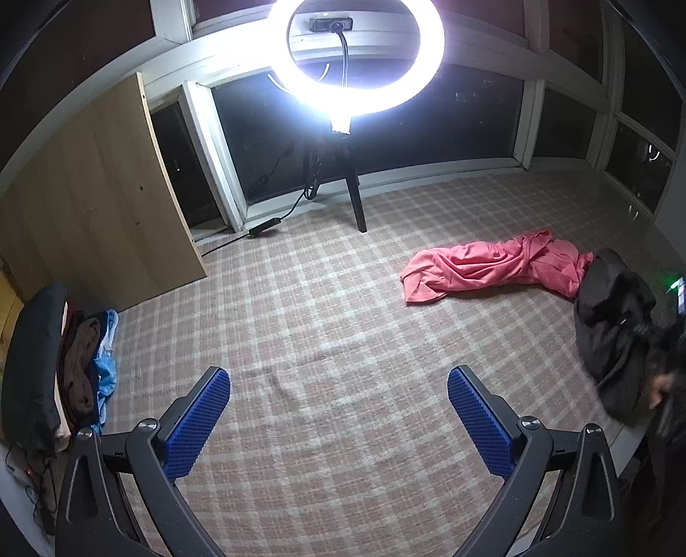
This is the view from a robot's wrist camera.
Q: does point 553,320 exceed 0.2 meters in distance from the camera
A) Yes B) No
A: A) Yes
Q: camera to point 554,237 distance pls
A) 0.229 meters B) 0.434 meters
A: B) 0.434 meters
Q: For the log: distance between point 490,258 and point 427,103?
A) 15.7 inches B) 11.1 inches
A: A) 15.7 inches
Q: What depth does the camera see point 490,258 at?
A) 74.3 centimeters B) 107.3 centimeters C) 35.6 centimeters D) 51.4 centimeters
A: C) 35.6 centimeters
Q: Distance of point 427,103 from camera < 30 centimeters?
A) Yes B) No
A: B) No
